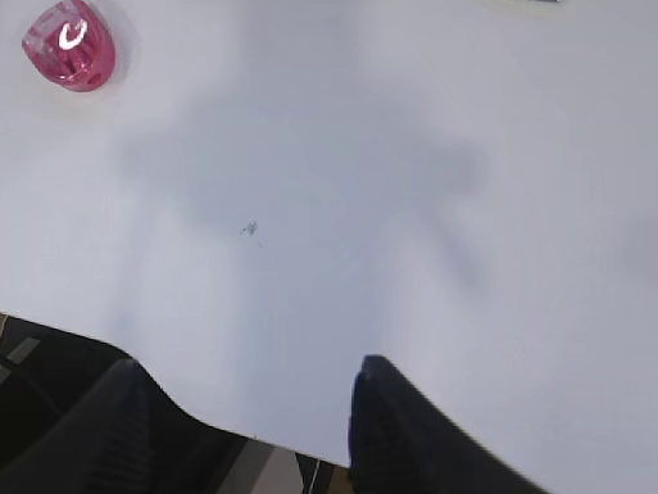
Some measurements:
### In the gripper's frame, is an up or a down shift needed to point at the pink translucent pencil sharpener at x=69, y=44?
Up

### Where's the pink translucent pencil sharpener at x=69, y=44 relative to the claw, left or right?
Left

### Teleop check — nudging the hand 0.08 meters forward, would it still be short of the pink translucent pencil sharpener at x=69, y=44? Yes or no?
Yes

